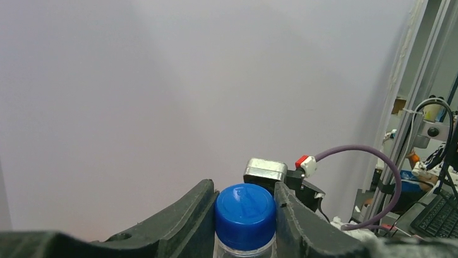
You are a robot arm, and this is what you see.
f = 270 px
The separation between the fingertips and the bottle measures 3 cm.
